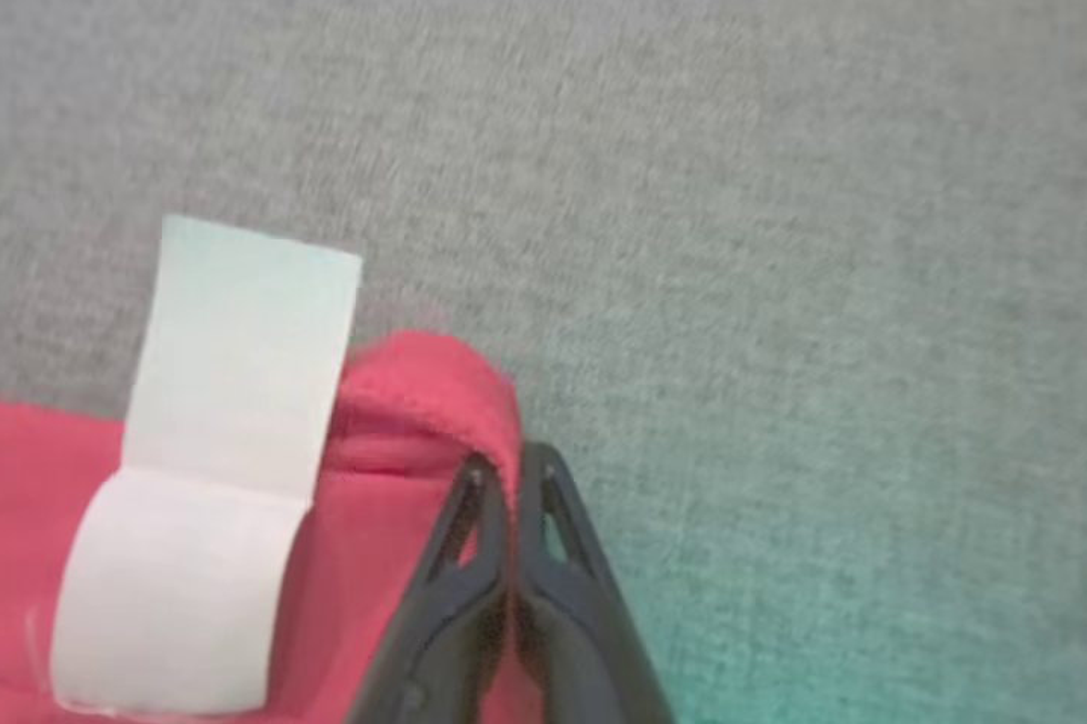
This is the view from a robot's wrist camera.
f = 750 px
**is the white tag at (215, 471) thinner than 1 cm across
(yes/no)**
no

**longest dimension the white tag at (215, 471)
Answer in centimetres. Digits only.**
6.3

**Give me the range from the camera to the white tag at (215, 471). Answer in centimetres. Digits only.**
9.9

